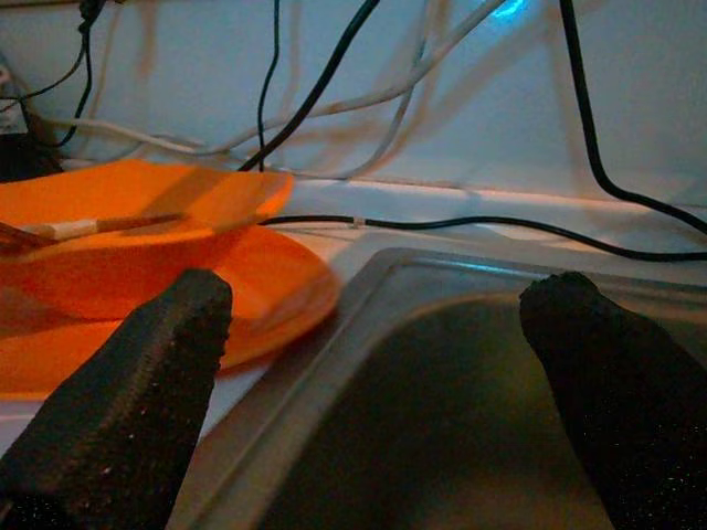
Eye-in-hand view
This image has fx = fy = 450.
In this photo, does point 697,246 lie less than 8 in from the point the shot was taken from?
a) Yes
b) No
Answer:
b)
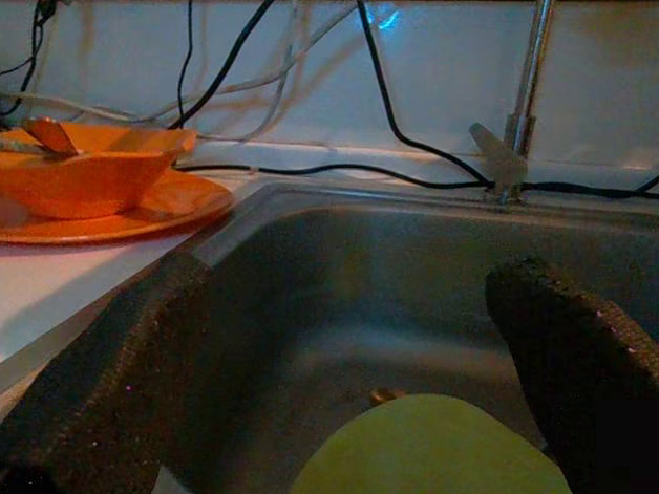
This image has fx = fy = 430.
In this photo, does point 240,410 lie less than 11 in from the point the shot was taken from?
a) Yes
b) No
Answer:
b)
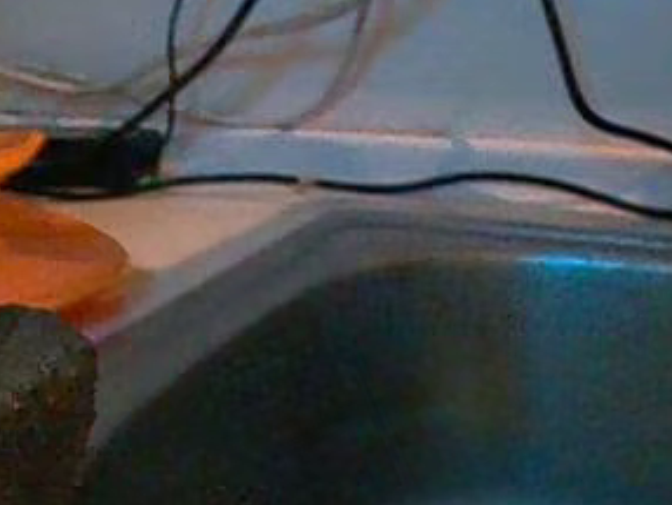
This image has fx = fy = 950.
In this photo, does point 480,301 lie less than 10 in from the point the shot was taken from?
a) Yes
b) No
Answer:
b)
